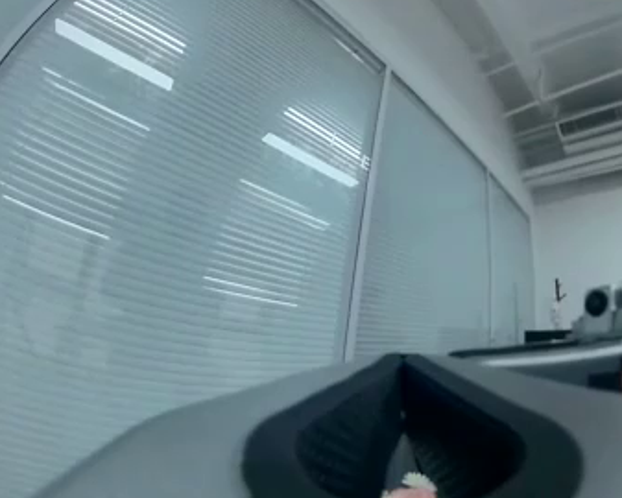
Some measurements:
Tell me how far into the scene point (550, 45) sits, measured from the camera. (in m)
The camera is 1.416 metres from point (550, 45).

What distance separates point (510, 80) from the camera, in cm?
About 194.8 centimetres from the camera.

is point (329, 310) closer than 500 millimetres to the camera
no

